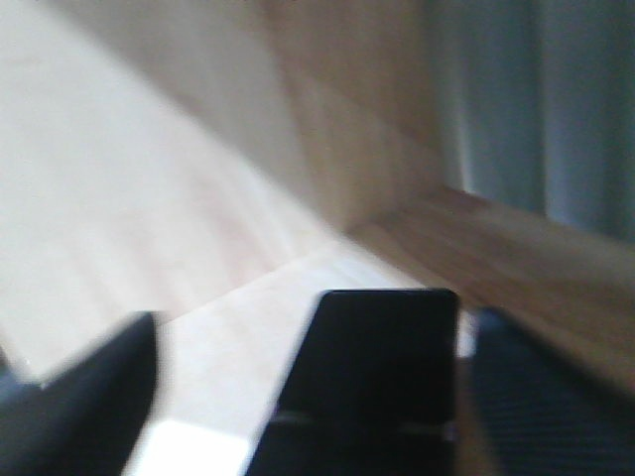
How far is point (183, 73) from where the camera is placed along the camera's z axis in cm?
25.5

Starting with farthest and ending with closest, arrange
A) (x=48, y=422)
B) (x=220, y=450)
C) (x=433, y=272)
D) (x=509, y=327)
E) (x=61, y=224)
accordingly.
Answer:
(x=433, y=272)
(x=61, y=224)
(x=220, y=450)
(x=509, y=327)
(x=48, y=422)

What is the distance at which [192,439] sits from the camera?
0.224m

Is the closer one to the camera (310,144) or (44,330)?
(44,330)

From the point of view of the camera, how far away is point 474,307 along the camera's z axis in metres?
0.264

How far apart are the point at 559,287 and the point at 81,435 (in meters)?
0.252

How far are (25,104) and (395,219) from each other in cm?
24.2

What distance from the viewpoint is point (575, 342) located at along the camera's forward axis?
9.14 inches

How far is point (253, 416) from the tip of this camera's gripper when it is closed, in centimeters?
12.8

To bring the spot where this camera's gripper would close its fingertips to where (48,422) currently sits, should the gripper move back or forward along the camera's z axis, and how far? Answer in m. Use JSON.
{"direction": "back", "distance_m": 0.050}

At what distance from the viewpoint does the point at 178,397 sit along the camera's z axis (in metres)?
0.250

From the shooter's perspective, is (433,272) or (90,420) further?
(433,272)

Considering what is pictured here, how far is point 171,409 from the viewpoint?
24.4 centimetres

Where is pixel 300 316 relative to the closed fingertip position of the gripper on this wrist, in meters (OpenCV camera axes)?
(-0.012, 0.025, 0.166)

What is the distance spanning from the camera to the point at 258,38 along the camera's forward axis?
26.9 cm

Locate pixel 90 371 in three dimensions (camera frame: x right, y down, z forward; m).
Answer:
(-0.040, 0.026, 0.085)

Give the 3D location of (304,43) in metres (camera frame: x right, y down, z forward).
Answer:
(-0.009, -0.103, 0.284)

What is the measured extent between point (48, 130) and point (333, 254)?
18.5 cm

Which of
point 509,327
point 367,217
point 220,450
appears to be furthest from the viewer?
point 367,217

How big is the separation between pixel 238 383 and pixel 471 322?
0.403 feet

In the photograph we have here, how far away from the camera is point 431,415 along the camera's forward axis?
0.206 m

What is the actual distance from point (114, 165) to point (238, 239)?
85 millimetres

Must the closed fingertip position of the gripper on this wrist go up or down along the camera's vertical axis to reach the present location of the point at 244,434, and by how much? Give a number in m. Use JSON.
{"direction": "down", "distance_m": 0.065}

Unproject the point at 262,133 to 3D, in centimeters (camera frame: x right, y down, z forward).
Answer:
(-3.4, -5.2, 28.8)

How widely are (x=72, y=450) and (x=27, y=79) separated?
0.651ft

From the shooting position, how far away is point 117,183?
0.256 m

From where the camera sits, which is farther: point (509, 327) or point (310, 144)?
point (310, 144)
